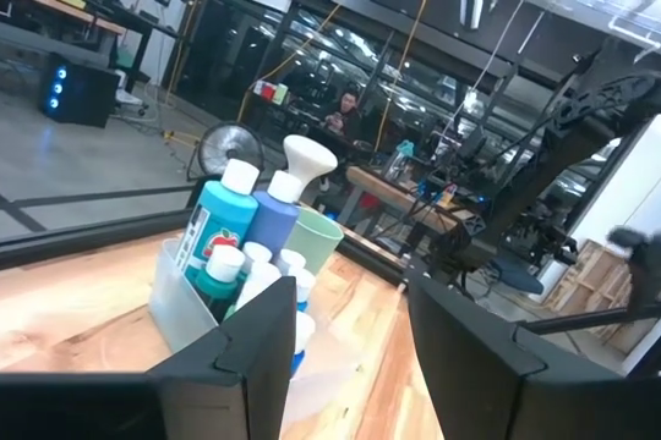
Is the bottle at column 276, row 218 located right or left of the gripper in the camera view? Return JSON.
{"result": "left"}
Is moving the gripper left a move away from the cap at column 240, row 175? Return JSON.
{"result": false}
